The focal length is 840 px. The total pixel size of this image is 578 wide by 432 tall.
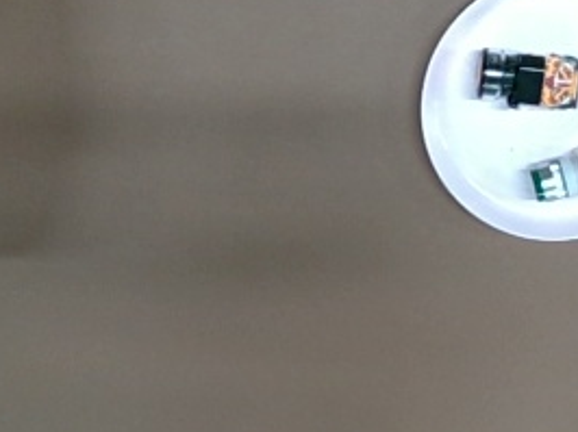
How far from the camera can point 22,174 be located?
0.645 meters

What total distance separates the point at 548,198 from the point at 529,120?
0.056 m

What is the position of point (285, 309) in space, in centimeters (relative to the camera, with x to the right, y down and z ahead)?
(-0.1, 6.9, 63.9)

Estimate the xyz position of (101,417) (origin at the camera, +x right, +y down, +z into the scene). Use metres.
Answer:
(-0.145, 0.158, 0.690)

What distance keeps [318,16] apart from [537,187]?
0.628ft

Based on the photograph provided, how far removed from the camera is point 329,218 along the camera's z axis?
2.017 ft

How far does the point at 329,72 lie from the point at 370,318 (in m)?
0.185

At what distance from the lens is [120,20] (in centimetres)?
60.2

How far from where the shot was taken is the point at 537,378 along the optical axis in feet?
2.038

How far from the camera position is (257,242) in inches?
24.77

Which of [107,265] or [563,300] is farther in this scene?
[107,265]

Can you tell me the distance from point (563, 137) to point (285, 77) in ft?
0.654

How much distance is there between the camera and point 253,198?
2.035ft

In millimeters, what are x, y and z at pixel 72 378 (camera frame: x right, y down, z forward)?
(-165, 126, 684)

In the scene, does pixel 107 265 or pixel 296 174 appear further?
pixel 107 265

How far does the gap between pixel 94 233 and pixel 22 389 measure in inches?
5.74

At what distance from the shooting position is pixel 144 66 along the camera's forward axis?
608mm

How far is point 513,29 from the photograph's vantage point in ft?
1.810

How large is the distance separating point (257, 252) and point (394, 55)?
6.96 inches

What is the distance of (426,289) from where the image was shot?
617mm
